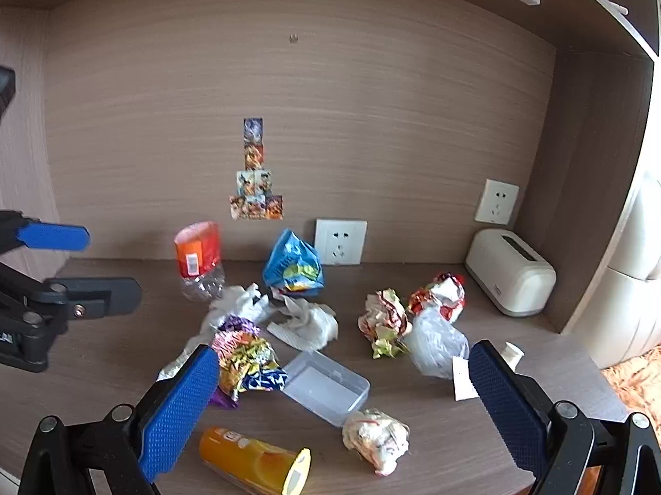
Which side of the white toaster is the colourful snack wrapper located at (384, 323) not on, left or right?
right
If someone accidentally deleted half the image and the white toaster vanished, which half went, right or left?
right
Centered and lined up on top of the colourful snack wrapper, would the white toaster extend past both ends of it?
yes
